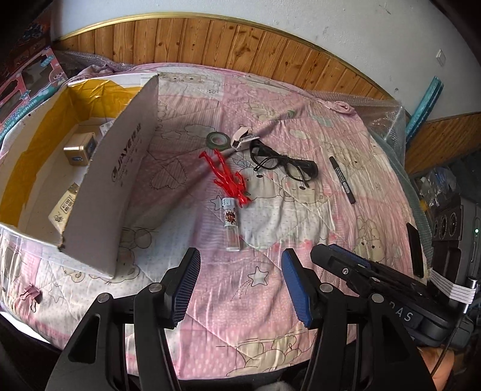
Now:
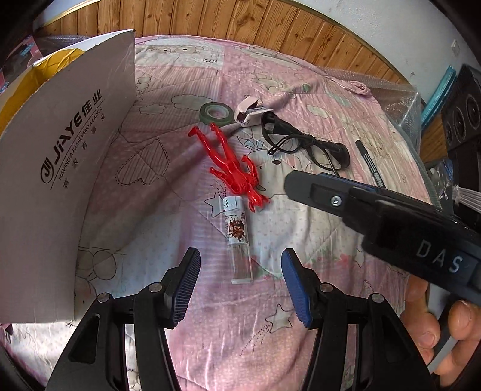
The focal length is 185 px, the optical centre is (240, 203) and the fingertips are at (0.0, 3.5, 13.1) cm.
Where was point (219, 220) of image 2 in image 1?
[219, 212]
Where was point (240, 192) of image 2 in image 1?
[233, 196]
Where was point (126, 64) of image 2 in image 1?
[154, 101]
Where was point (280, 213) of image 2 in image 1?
[259, 210]
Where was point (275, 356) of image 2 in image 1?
[255, 304]
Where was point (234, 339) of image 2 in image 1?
[227, 286]
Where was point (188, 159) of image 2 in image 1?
[199, 174]
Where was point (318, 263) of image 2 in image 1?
[286, 243]
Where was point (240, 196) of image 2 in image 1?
[233, 198]
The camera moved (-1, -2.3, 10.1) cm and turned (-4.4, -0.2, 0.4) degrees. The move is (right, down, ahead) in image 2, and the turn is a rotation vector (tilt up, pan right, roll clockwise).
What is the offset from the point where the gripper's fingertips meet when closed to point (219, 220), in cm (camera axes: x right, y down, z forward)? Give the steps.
In image 1: (219, 212)
Lens distortion: small
Without the rotation = (219, 212) rotated by (4.4, 0.2, -0.4) degrees = (220, 198)
Shift in y = 198 - 220 = -22 px
Pixels from centre = 198 - 203 = -5 px
Depth = (focal length * move down - pixels from centre * move ahead) / shift = (185 * (-2.3) - (-5) * 10.1) / (-22) = (-425.5 - (-50.5)) / (-22) = -375 / (-22) = 17.0 cm
Right of the camera = (x - centre x) * depth / focal length = (219 - 240) * 17.0 / 185 = -1.9 cm
Down from the camera = (y - centre y) * depth / focal length = (220 - 203) * 17.0 / 185 = 1.6 cm
From the fingertips = (right, down, depth) - fingertips = (-1.9, 1.6, 17.0) - (0.0, 3.5, 13.1) = (-1.9, -1.9, 3.9) cm
Would the fingertips close on that exact spot? no
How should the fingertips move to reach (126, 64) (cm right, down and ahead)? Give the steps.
In image 1: (154, 101)
Lens distortion: too large to triangulate
Estimated depth ≈ 14.7 cm
Right of the camera ≈ -14.1 cm
Down from the camera ≈ -17.4 cm
From the fingertips = (right, down, depth) - fingertips = (-14.1, -17.4, 14.7) - (0.0, 3.5, 13.1) = (-14.1, -20.9, 1.6) cm
Would the fingertips close on that exact spot? no
